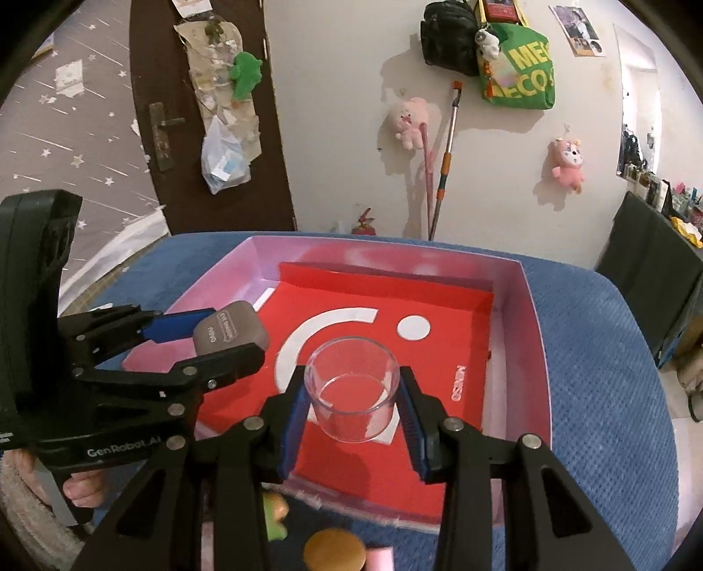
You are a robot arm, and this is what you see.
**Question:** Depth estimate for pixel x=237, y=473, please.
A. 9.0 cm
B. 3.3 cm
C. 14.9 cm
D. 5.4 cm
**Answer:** D. 5.4 cm

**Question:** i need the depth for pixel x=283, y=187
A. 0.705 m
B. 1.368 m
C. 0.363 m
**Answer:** B. 1.368 m

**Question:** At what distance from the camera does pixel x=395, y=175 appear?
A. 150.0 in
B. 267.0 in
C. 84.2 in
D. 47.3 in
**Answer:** D. 47.3 in

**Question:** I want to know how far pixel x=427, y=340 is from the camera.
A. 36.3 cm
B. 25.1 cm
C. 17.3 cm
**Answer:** B. 25.1 cm

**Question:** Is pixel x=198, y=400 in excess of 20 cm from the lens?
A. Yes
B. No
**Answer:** B. No

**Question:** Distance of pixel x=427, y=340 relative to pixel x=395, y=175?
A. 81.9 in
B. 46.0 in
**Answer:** B. 46.0 in

